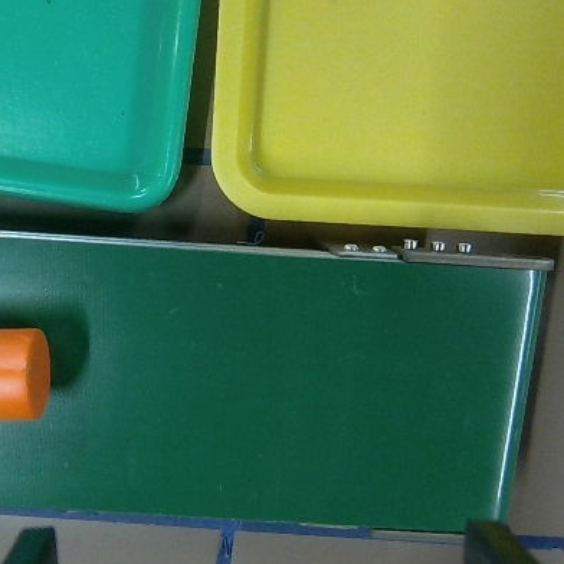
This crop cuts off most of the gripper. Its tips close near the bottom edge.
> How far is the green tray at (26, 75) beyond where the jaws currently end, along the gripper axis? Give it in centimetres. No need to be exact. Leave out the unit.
25
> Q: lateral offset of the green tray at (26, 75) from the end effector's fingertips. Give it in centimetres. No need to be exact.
12 left
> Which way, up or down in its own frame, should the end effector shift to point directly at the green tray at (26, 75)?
up
